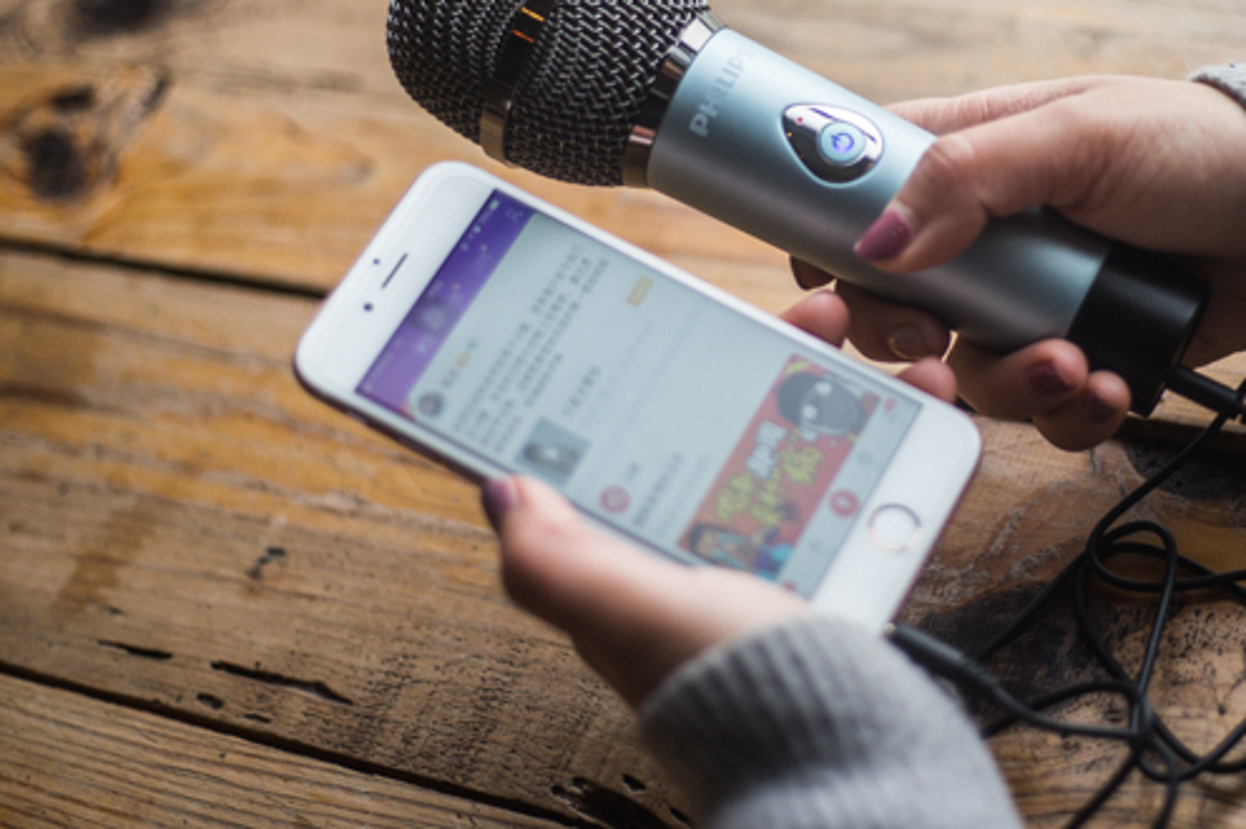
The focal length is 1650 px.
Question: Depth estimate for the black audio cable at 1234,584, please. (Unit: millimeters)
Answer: It's 352 millimeters away.

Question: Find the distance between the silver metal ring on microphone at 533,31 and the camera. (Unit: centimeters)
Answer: 34.1 centimeters, roughly.

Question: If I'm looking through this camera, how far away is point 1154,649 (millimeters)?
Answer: It's about 340 millimeters away.

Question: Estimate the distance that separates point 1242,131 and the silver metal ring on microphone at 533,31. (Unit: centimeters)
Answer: roughly 15.2 centimeters

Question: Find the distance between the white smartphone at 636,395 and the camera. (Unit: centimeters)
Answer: Close to 34.7 centimeters.

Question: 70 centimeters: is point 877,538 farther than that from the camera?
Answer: no

